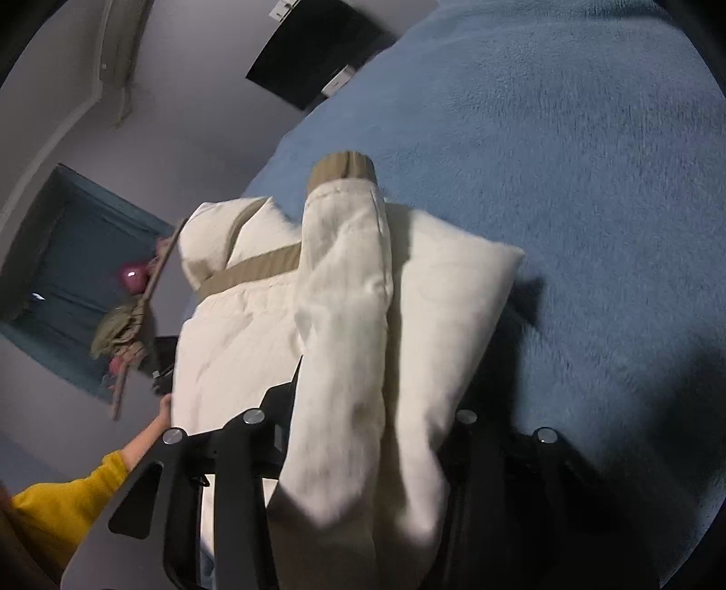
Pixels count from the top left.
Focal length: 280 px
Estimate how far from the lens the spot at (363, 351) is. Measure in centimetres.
8.4 cm

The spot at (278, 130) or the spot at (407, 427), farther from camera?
the spot at (278, 130)

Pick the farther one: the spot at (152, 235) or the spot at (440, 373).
the spot at (152, 235)

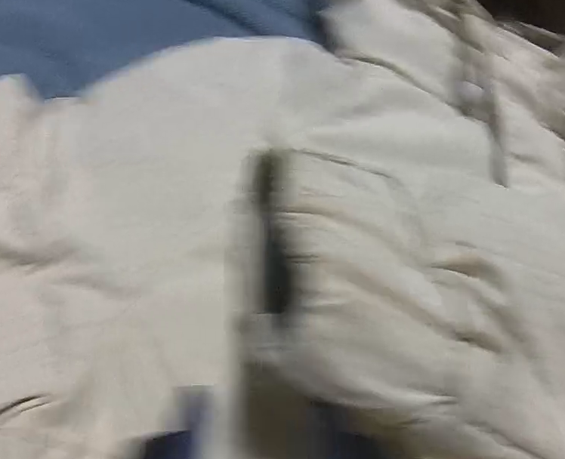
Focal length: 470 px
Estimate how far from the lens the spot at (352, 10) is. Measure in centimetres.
29.8 cm

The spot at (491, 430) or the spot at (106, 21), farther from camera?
the spot at (106, 21)

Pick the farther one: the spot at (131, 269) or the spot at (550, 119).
the spot at (550, 119)

